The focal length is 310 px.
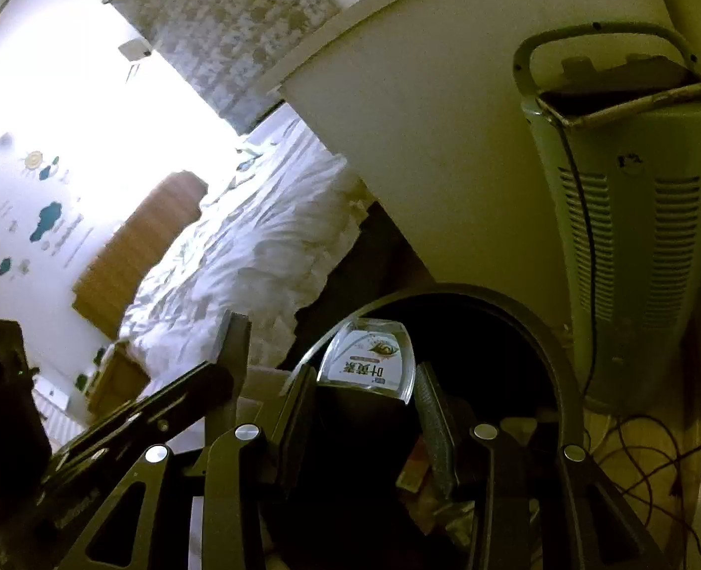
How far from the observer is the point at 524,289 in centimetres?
54.3

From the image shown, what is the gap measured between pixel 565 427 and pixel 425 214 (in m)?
0.435

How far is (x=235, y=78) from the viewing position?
157.4 centimetres

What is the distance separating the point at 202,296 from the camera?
72.6 cm

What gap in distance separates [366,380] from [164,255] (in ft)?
8.458

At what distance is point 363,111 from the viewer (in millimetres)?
391

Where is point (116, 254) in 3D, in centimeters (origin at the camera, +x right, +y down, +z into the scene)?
(-187.7, -27.0, 193.5)

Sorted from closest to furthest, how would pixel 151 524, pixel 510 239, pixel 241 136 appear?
pixel 151 524
pixel 510 239
pixel 241 136

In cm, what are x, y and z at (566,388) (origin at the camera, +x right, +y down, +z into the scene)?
(12.8, 6.0, 14.2)

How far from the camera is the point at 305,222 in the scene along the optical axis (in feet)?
2.442

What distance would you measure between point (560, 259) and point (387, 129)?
0.353 m

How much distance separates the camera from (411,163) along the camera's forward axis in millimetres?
437

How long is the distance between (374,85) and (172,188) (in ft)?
8.641

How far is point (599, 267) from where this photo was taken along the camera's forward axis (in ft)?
0.797

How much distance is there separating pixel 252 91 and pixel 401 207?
174.1cm

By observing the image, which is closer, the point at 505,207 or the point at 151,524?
the point at 151,524

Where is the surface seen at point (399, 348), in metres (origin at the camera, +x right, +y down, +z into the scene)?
(0.019, 0.025, 0.120)

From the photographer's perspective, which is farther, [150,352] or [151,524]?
[150,352]

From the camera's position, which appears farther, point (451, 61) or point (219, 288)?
point (219, 288)

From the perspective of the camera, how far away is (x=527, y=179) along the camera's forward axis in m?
0.365

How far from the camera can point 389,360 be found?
0.383 feet

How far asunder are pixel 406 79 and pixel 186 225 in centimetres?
256.7

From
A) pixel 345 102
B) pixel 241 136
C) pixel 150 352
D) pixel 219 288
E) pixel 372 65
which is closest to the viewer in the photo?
pixel 372 65
